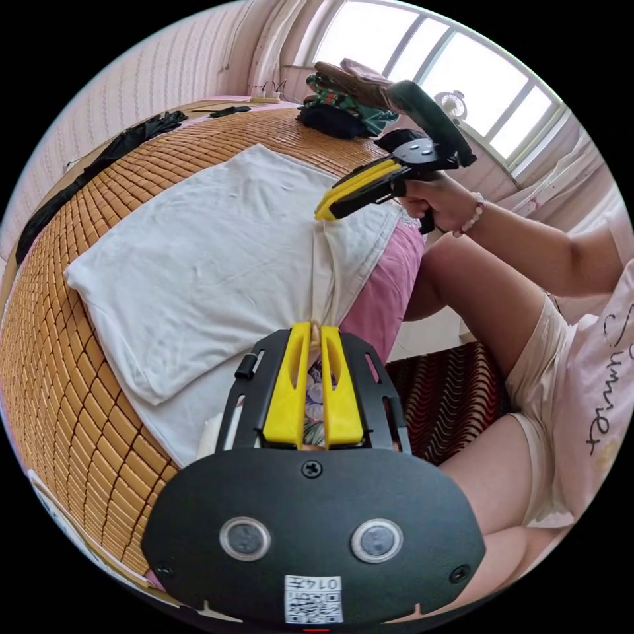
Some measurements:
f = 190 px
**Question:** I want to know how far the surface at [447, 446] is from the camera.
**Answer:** About 11 inches

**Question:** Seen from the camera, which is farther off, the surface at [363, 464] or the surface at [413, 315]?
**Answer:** The surface at [413, 315]

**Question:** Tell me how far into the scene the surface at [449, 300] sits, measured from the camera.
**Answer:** About 15 inches

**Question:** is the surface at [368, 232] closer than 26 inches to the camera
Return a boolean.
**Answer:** True

